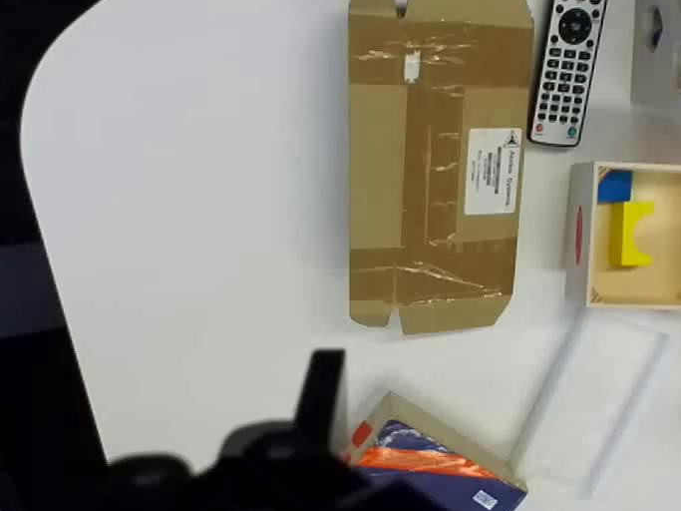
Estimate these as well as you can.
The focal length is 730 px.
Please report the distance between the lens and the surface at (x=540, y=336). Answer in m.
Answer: Roughly 0.748 meters.
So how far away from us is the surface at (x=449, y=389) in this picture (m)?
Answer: Roughly 0.765 meters.
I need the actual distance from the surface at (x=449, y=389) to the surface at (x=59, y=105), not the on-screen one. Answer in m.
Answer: Roughly 0.462 meters.
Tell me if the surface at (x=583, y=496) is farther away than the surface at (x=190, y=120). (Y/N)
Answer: Y.
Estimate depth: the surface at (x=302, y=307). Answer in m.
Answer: Roughly 0.735 meters.
